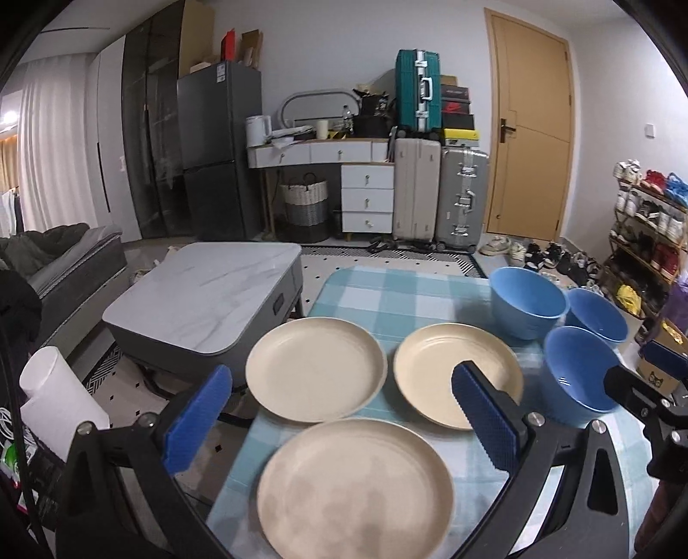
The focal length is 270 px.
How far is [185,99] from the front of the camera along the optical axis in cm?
132.9

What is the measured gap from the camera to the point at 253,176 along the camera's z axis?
71.91 inches

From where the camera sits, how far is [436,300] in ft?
1.677

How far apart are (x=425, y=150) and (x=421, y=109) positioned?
27.7 centimetres

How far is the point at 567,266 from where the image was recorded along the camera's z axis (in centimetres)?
144.2

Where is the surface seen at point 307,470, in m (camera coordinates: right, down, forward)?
(-0.036, 0.197, 0.228)

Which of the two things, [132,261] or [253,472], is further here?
[132,261]

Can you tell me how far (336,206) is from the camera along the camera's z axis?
6.262ft

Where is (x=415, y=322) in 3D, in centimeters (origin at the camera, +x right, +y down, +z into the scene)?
(13.2, 6.7, 45.7)

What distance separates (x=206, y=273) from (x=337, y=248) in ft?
3.592

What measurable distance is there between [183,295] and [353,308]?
1.774 feet

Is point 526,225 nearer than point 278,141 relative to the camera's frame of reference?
No

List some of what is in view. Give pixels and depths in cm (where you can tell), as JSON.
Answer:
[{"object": "checked tablecloth", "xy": [413, 297], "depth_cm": 52.2}, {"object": "white paper roll", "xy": [60, 400]}, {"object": "low marble-topped table", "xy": [202, 293], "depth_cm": 70.5}, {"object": "shoe rack", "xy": [645, 226]}]

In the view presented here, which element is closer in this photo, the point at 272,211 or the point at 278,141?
the point at 278,141

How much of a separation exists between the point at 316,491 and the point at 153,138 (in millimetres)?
2540

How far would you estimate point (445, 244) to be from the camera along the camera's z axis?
5.666 ft

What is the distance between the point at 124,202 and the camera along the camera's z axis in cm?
187.4

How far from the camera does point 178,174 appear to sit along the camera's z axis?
1724 mm
